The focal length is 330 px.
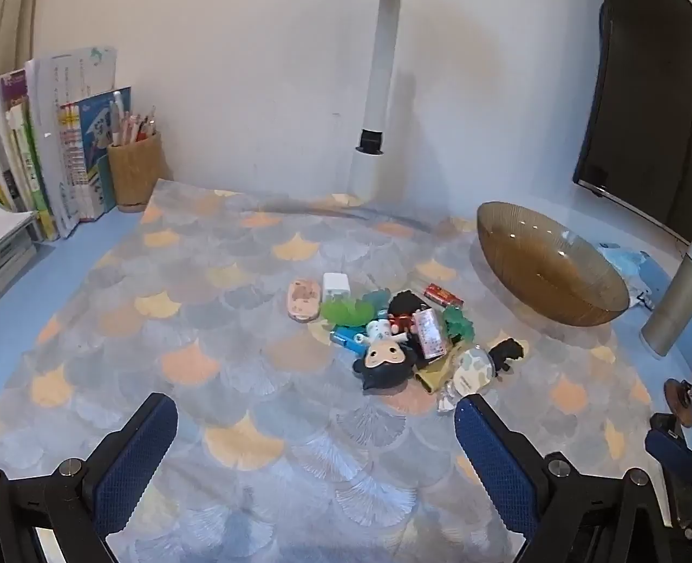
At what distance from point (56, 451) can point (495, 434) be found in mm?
293

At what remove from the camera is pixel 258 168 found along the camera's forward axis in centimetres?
53.9

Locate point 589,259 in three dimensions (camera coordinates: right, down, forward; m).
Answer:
(0.419, -0.044, 0.458)

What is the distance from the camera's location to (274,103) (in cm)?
47.5

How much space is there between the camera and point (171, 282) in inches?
13.52

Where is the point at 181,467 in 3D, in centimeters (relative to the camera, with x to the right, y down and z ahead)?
(-11.4, 13.1, 18.7)

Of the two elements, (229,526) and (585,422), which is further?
(585,422)

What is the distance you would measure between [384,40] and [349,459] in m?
0.470

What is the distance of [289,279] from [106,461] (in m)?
0.326

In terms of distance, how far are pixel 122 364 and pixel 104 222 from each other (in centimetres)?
32.3

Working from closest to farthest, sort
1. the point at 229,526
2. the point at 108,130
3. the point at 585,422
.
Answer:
the point at 229,526
the point at 585,422
the point at 108,130

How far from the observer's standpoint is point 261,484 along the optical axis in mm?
192

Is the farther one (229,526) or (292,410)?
(292,410)

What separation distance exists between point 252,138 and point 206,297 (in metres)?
0.312

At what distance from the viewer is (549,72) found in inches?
16.27

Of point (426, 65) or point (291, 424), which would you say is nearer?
point (291, 424)

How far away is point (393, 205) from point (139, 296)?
369mm

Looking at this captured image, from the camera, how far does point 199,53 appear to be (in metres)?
0.411

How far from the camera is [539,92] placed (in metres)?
0.440

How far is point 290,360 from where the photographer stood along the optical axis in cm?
28.6

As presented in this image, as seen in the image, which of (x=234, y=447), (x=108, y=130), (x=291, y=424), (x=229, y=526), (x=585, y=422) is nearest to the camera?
(x=229, y=526)

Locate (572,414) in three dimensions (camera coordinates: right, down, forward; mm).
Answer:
(240, 132, 269)

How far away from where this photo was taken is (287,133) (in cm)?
50.5
